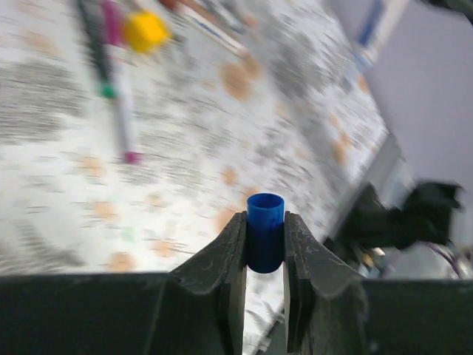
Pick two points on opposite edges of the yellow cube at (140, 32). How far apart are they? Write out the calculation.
Real size ≈ 3.5 cm
Opposite edges: (127, 41), (160, 20)
Size in the image = √((160 − 127)² + (41 − 20)²) = 39 px
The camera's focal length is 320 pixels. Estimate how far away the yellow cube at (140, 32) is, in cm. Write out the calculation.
Depth = focal length × real size ÷ size in the image = 320 × 3.5 ÷ 39 = 28.7 cm
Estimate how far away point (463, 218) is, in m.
0.384
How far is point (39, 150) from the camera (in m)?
0.216
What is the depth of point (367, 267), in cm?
49.8
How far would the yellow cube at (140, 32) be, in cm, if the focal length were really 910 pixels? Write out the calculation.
Depth = focal length × real size ÷ size in the image = 910 × 3.5 ÷ 39 = 81.7 cm
